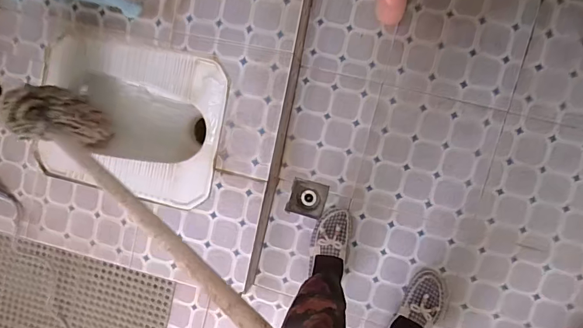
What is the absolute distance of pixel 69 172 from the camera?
1075mm

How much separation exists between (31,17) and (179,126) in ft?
1.491

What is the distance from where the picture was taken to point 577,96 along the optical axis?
989 mm

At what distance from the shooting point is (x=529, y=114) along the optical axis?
1.014 metres

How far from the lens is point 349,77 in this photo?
1.065m

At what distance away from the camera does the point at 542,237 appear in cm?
102.2

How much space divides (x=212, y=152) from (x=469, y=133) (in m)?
0.632

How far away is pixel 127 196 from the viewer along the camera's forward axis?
0.634m

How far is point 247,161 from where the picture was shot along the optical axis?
1007 millimetres

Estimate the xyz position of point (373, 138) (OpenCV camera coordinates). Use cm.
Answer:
(20.8, -6.6, 105.9)

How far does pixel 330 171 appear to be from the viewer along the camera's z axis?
3.572ft

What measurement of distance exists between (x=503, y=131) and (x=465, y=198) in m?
0.189

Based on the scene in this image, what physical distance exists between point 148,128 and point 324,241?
0.576m

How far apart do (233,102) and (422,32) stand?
0.493 meters

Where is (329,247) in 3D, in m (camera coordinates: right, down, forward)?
(0.095, 0.206, 1.035)

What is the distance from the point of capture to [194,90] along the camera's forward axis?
1026 millimetres

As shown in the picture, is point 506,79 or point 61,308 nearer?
point 506,79

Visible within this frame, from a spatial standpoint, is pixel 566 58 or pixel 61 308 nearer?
pixel 566 58

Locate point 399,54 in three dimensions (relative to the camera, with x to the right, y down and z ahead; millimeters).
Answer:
(269, -273, 1044)

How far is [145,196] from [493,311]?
0.914 meters

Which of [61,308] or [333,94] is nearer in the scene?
[333,94]
